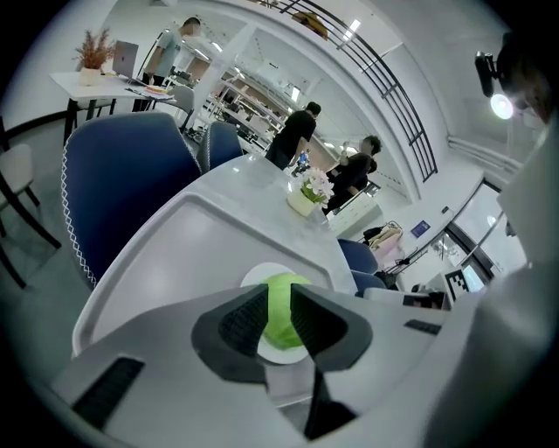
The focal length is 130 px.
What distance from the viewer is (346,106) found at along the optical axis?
2249mm

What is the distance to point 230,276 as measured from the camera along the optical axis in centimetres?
17.1

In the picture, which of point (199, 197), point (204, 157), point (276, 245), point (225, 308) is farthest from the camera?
point (204, 157)

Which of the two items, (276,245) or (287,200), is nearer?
(276,245)

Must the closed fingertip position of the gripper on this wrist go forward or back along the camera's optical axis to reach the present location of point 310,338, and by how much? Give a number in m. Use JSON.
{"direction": "back", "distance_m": 0.030}

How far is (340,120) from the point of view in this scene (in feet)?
9.93

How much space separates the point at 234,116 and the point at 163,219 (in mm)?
2828

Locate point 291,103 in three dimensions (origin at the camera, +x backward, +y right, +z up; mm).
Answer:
(-2110, 264, 2367)

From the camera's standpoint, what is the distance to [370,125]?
6.541 feet

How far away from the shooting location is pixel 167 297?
10.5cm

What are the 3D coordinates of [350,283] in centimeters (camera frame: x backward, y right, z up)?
(-44.8, 28.1, -24.0)

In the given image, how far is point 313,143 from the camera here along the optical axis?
4945 millimetres

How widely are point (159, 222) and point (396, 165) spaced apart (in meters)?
3.93

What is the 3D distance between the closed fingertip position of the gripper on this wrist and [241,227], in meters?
0.15

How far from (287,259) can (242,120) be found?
2774 mm

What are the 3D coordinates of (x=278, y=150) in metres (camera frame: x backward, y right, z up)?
(-1.699, 0.002, 1.001)

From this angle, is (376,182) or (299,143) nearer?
(299,143)

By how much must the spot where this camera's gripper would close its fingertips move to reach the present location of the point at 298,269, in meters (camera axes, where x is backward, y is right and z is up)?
(-0.168, 0.036, -0.051)

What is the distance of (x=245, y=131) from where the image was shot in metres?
3.05

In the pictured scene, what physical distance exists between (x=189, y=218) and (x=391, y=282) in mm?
3760

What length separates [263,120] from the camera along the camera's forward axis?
2048 mm

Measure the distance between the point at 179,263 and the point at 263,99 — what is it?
3.37 metres

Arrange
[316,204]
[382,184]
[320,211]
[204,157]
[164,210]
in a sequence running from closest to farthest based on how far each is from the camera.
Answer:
[164,210], [204,157], [316,204], [320,211], [382,184]

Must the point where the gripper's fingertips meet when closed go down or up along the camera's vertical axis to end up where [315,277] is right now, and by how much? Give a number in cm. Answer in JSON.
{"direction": "down", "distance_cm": 8.1}

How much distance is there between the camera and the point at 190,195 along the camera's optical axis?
0.20m

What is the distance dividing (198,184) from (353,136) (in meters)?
4.64

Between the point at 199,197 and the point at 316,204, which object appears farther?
the point at 316,204
